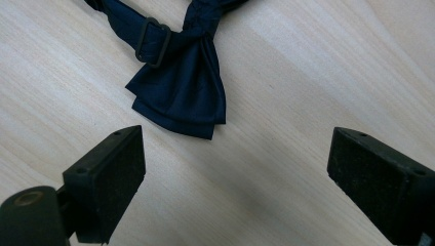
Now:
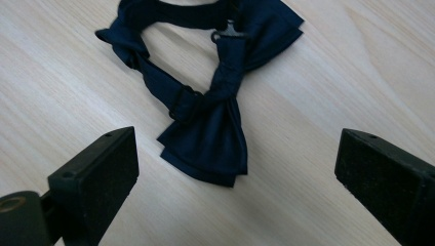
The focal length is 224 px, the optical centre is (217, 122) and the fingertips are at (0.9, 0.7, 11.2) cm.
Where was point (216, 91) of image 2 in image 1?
[189, 28]
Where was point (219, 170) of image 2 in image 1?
[194, 120]
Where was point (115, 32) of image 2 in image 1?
out of view
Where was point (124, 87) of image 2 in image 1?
[89, 32]
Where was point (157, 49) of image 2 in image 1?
out of view
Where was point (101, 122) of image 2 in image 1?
[66, 72]
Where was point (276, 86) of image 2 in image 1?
[258, 29]
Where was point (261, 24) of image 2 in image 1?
out of view
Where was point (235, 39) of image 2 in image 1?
out of view
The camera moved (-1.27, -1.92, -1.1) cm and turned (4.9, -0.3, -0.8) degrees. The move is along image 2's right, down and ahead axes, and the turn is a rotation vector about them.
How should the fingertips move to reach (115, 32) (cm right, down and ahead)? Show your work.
Same point in image 1: out of view, so can't triangulate
Estimated depth ≈ 13.4 cm
Right of the camera = (x − centre x) × depth ÷ focal length = (115 − 217) × 13.4 ÷ 224 = -6.1 cm
Down from the camera = (y − centre y) × depth ÷ focal length = (32 − 122) × 13.4 ÷ 224 = -5.4 cm
From the fingertips = (right, down, depth) − fingertips = (-6.1, -5.4, 13.4) − (0.9, 0.7, 11.2) = (-7.0, -6.1, 2.2) cm
Is that point where the fingertips would close? no
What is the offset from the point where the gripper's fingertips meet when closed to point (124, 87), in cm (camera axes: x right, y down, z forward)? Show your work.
Same point in image 1: (89, 32)
Lens distortion: small
With the camera's turn undone = (89, 32) rotated by (-4.9, 0.3, 0.8) degrees = (95, 52)
Parallax in y = 52 − 87 = -35 px
Pixels from centre = 52 − 122 = -70 px
Depth = (focal length × move down − pixels from centre × move ahead) ÷ parallax = (224 × (-1.92) − (-70) × (-1.1)) ÷ (-35) = (-430.08 − 77) ÷ (-35) = -507.08 ÷ (-35) = 14.5 cm
Right of the camera = (x − centre x) × depth ÷ focal length = (124 − 217) × 14.5 ÷ 224 = -6.0 cm
Down from the camera = (y − centre y) × depth ÷ focal length = (87 − 122) × 14.5 ÷ 224 = -2.3 cm
From the fingertips = (right, down, depth) − fingertips = (-6.0, -2.3, 14.5) − (0.9, 0.7, 11.2) = (-6.9, -3.0, 3.3) cm
Is that point where the fingertips would close? no
